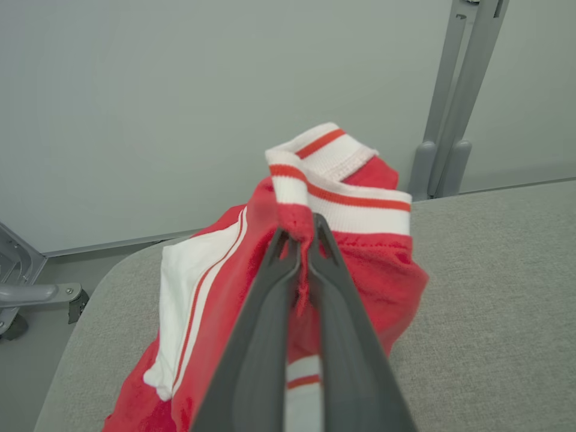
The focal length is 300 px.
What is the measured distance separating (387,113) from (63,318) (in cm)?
86.5

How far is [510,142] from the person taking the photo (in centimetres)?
58.8

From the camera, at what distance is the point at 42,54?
42.0 centimetres

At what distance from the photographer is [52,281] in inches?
29.01

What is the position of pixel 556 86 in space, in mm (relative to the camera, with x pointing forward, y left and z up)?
(495, -488, 235)

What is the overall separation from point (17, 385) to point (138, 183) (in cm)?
50.4

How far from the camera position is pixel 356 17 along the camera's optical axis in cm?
41.2

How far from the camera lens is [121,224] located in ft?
2.323

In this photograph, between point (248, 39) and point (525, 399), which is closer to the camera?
point (525, 399)

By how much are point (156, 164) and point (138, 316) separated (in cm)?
38.2

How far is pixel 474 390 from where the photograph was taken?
0.197 metres

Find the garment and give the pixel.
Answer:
(384, 275)

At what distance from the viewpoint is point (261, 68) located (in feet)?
1.512

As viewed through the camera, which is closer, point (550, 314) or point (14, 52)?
point (550, 314)

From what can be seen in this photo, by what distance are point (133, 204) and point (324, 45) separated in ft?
1.710

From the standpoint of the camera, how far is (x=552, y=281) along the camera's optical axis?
0.238 m

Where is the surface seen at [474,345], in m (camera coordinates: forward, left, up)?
(0.215, -0.139, -0.097)
